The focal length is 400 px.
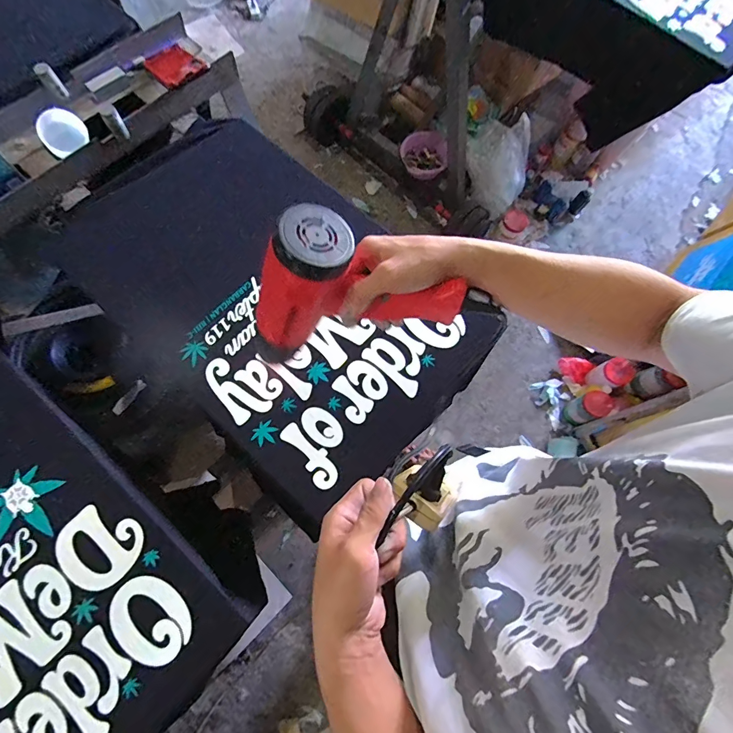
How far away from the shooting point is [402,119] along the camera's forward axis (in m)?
1.639

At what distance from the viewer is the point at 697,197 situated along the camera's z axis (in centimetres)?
211.4

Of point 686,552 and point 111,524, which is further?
point 111,524

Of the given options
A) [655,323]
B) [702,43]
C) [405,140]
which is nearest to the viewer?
[655,323]

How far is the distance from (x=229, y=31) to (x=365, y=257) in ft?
8.286

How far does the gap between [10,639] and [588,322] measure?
2.464ft

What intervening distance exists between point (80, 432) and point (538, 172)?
182.3cm

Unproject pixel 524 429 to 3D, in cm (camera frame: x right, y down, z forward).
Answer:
(59.4, 23.8, 152.2)

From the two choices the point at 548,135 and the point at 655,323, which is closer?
the point at 655,323

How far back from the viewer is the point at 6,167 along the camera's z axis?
643 millimetres

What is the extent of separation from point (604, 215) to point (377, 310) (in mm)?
1907

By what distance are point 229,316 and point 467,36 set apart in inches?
46.57

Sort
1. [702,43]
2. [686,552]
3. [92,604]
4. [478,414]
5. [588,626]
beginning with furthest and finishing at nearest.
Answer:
[478,414], [702,43], [92,604], [588,626], [686,552]

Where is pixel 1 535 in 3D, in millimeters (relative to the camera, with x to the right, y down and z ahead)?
(-468, 218, 520)

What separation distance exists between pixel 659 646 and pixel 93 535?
598mm

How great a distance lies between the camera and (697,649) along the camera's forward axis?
0.181 metres

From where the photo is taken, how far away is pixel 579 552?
0.921ft

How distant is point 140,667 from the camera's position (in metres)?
0.482

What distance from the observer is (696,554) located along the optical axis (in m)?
0.205

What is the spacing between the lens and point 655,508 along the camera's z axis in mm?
239

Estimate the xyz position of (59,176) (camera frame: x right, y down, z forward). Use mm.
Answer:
(-522, -322, 687)

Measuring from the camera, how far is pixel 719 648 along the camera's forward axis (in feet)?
0.572
